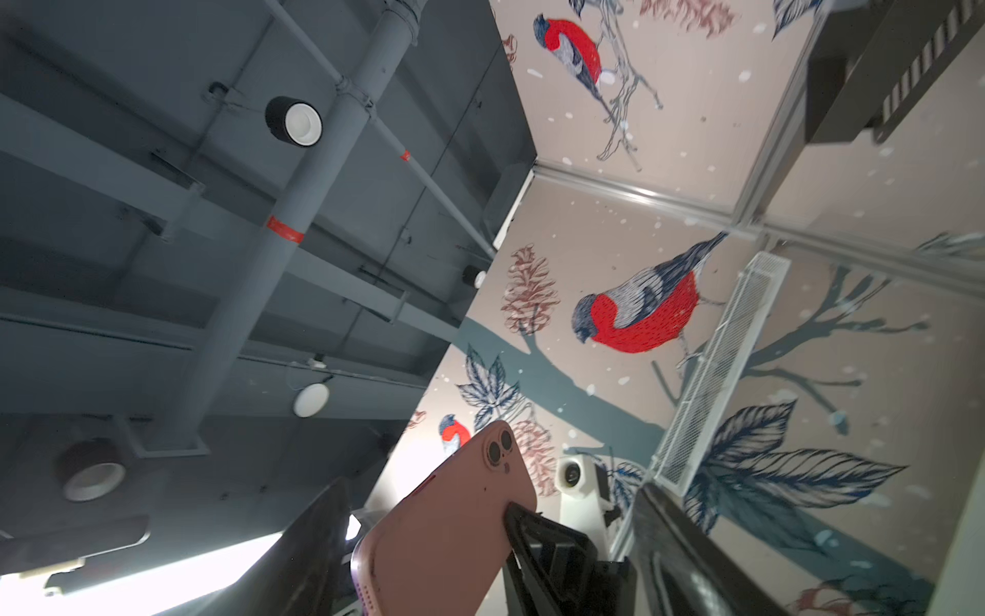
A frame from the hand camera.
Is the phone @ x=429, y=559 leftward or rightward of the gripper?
left

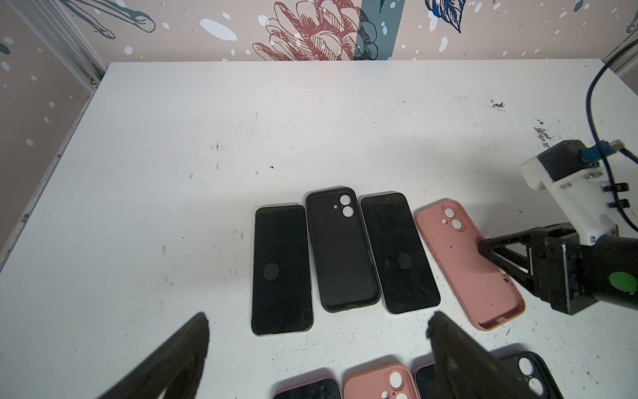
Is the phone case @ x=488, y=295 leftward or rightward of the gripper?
right

